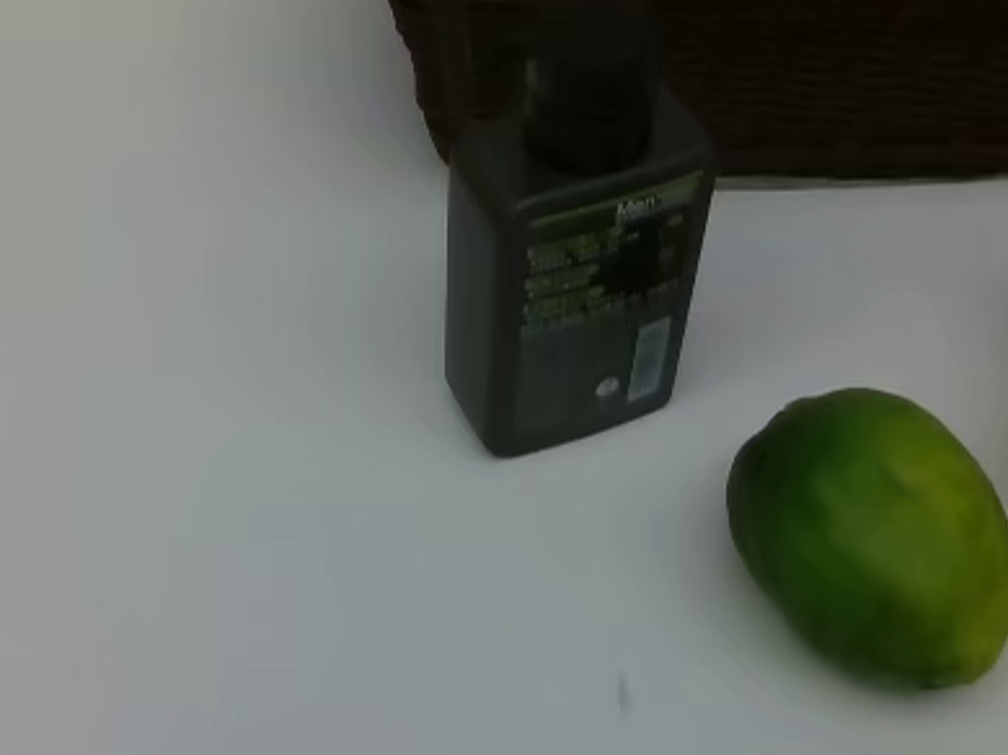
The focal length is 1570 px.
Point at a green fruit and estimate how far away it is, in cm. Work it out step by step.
Location: (874, 539)
Opposite edges: (779, 412), (986, 673)
Size in the image = √((986 − 779)² + (673 − 412)²) = 333 px
Real size ≈ 7.2 cm
Distance from the camera = focal length × real size / size in the image = 1570 × 7.2 / 333 = 33.9 cm
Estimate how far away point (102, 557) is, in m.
0.384
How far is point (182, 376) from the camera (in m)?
0.424
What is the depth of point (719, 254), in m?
0.452
